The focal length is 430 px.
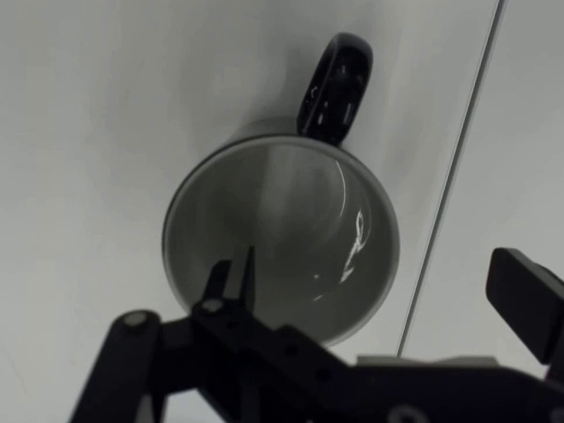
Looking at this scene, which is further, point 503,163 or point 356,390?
point 503,163

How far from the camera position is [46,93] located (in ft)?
0.77

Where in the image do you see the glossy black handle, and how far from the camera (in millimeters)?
[338,88], 171 millimeters

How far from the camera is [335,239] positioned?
0.24m

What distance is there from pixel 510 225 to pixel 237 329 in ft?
0.68

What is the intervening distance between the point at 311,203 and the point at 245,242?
0.04 m

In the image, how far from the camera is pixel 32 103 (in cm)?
23.6

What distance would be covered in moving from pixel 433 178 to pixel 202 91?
138 mm

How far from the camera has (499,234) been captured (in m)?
0.26

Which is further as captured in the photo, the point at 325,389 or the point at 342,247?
the point at 342,247

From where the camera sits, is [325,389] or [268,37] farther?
[268,37]

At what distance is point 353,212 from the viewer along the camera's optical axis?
24.2cm

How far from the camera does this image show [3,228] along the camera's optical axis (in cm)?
25.6

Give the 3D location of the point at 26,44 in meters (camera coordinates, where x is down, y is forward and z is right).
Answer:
(-0.087, 0.228, -0.133)

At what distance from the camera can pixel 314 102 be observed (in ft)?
0.59

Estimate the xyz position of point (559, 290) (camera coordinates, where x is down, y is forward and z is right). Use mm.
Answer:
(23, 126, 82)

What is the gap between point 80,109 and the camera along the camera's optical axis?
0.24 m

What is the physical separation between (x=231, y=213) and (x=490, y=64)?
0.16m
